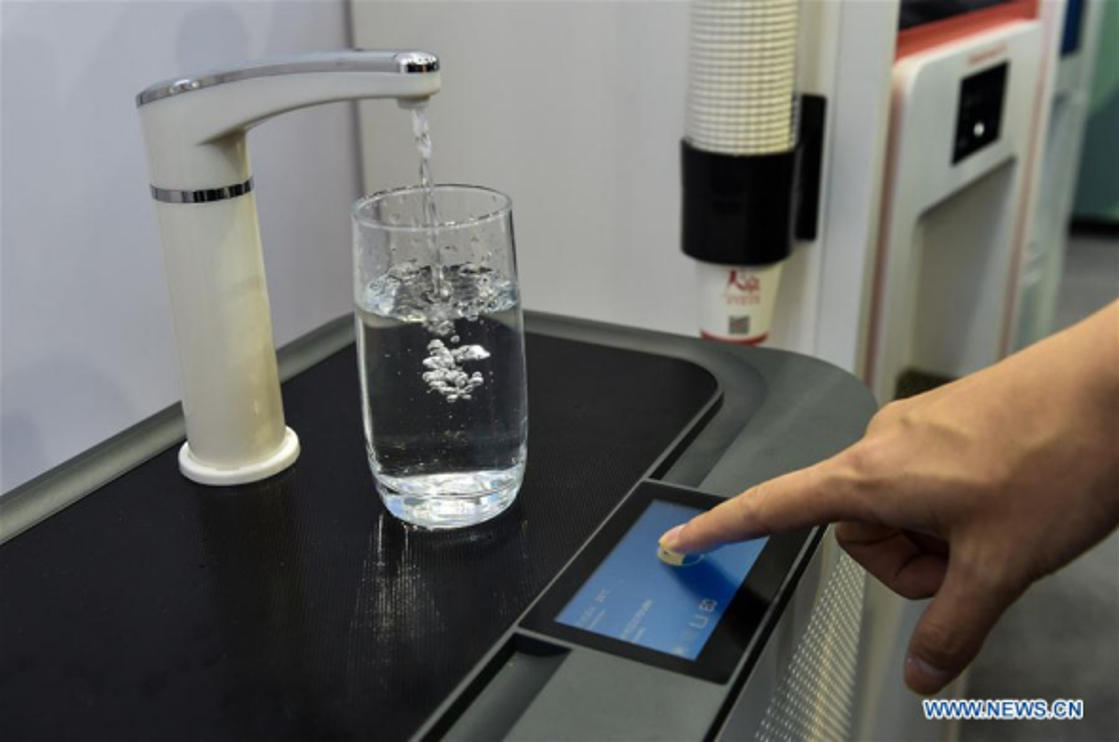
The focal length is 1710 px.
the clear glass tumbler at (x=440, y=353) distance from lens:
723 millimetres
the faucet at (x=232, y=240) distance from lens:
758 millimetres
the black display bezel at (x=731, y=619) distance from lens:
678 millimetres
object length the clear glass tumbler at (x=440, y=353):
143 millimetres
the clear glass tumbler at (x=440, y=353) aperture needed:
68 millimetres
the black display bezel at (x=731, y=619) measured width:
98 millimetres
